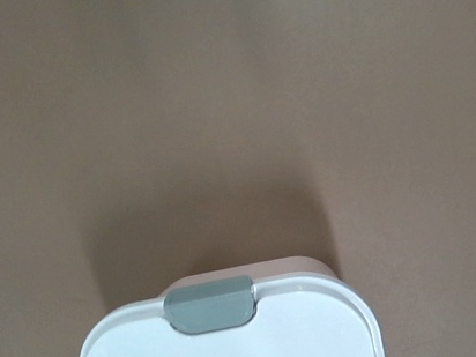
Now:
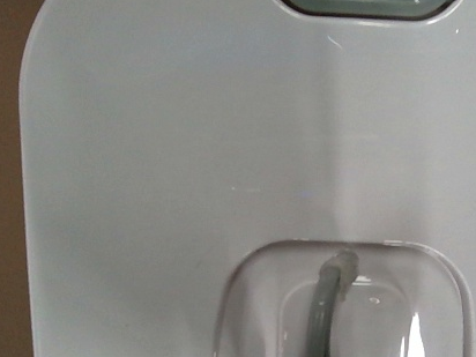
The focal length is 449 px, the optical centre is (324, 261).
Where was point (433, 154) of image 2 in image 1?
out of view
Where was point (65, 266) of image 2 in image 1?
out of view
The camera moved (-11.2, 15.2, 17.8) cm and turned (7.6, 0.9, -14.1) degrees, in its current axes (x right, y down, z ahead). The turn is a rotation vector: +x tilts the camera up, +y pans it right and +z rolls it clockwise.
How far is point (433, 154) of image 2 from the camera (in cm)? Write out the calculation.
Match in image 1: out of view, so can't triangulate
Estimated depth ≈ 15.0 cm
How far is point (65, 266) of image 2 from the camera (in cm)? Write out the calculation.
Match in image 1: out of view, so can't triangulate
Estimated depth ≈ 15.8 cm
